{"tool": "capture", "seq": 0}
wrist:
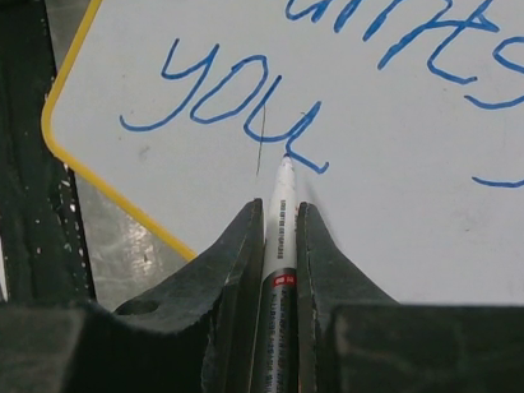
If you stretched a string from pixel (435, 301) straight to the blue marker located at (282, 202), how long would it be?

0.099 meters.

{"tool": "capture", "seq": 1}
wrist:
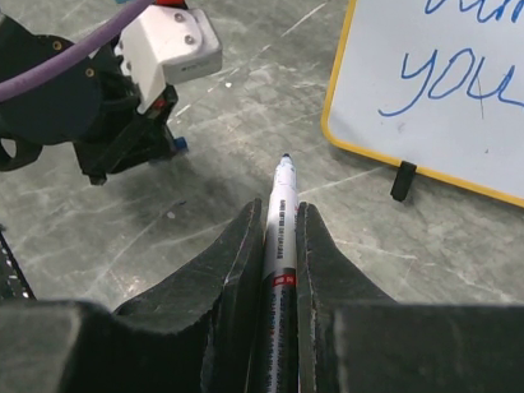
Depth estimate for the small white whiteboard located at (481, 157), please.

0.376 meters.

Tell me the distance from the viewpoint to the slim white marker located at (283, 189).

0.169 meters.

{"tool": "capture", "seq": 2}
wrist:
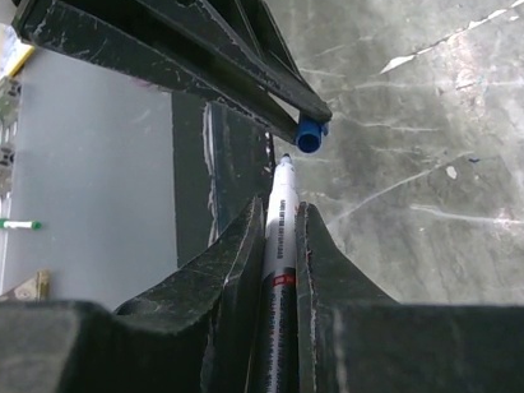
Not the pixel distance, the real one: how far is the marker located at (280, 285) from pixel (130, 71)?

0.130 meters.

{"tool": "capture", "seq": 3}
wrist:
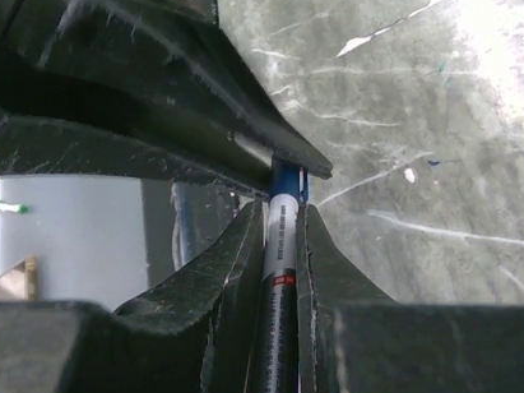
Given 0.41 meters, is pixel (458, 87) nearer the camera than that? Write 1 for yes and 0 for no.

1

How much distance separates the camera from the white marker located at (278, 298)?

0.119 meters.

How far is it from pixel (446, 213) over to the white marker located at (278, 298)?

0.148 meters.

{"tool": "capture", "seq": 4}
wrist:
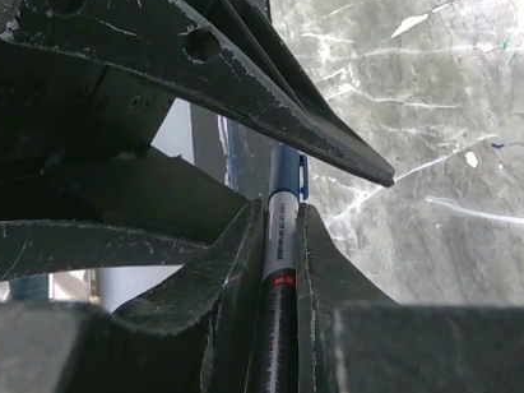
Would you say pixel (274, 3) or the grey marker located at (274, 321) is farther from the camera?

Pixel (274, 3).

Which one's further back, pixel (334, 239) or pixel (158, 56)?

Pixel (334, 239).

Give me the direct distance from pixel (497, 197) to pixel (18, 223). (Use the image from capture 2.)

0.619 meters.

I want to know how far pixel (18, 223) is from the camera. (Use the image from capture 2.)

0.690 meters.

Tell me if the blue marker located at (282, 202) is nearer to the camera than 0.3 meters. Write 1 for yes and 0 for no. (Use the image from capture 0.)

1

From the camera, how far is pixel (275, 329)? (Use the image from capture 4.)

0.112 meters.

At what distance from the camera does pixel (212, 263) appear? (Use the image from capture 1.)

0.101 meters.

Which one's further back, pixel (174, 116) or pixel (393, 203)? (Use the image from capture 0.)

Pixel (174, 116).

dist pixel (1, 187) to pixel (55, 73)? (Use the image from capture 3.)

0.674 meters.

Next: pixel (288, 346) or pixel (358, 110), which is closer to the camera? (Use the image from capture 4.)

Pixel (288, 346).

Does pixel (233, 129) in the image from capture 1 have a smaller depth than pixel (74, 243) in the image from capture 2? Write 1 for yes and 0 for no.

1

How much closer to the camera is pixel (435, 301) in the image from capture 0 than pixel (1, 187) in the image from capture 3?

0.520 meters.

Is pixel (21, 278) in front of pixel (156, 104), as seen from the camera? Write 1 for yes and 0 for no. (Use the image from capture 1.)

0

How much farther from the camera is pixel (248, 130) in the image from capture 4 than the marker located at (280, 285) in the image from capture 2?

0.264 meters.

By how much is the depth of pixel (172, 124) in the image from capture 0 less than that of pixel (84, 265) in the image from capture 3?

0.258 meters.

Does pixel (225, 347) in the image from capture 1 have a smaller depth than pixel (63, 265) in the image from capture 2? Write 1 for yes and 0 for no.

1

